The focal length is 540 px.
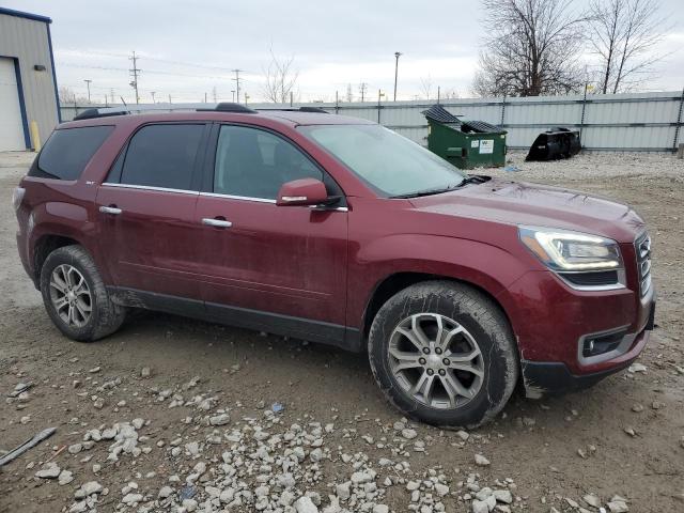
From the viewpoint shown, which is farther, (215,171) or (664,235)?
(664,235)

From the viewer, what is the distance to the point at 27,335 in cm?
450

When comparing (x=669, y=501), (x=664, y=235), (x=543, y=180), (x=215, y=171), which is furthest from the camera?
(x=543, y=180)

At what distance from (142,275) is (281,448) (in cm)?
174

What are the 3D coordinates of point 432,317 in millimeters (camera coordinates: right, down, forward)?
(480, 327, 2854)

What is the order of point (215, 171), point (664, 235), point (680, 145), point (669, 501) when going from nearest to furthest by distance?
1. point (669, 501)
2. point (215, 171)
3. point (664, 235)
4. point (680, 145)

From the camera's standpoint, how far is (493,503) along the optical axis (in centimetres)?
241

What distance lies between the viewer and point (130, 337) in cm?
441

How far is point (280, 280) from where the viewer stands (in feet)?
10.8

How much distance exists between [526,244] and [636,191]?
1011cm

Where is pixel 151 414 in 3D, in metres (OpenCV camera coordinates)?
(-1.15, 0.95, 3.24)

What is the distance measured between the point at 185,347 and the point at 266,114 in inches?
74.3

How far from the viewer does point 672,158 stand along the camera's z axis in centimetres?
1872

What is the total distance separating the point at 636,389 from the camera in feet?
11.0

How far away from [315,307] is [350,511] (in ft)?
3.94

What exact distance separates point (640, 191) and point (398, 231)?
1022 cm

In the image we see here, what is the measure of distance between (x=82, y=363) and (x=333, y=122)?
8.33 ft

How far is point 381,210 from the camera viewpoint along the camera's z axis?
302 cm

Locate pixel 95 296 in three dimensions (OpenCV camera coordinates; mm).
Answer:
(-1893, 308, 4121)

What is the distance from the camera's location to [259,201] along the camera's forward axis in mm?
3365

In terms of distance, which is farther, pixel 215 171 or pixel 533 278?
pixel 215 171

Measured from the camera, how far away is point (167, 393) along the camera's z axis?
11.4 feet

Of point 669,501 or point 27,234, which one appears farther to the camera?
point 27,234
